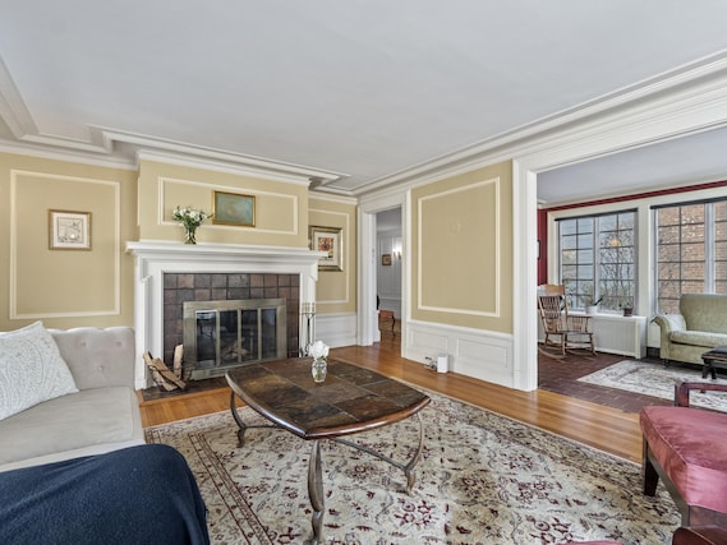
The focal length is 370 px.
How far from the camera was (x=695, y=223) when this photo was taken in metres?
5.19

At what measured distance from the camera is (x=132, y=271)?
4.59 m

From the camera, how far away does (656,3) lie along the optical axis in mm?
1907

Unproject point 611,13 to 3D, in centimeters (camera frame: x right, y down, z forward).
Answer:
(135, -141, 199)

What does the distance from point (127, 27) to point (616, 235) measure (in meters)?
6.79

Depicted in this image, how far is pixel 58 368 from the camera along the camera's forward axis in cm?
222

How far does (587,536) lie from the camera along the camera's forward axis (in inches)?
64.8

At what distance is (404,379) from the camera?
426cm

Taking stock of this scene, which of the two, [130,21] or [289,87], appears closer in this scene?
[130,21]

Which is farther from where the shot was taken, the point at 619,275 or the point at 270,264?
the point at 619,275

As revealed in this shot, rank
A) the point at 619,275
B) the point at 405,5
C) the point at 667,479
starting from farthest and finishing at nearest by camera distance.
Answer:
the point at 619,275 → the point at 405,5 → the point at 667,479

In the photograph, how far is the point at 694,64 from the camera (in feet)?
7.97

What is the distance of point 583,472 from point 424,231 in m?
3.41

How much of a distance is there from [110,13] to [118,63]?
0.55 metres

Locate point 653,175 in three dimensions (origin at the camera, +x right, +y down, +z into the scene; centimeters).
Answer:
(394, -132, 494)

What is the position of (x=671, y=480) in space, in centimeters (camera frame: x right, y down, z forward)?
(128, 87, 151)

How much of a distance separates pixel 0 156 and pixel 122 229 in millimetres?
1233

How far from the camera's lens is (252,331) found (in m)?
4.69

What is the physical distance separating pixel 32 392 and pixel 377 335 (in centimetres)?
509

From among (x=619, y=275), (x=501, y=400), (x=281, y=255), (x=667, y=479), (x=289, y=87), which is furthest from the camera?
(x=619, y=275)

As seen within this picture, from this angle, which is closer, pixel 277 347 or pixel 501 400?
pixel 501 400

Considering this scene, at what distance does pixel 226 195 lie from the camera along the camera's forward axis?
15.2ft

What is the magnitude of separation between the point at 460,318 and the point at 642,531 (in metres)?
2.94
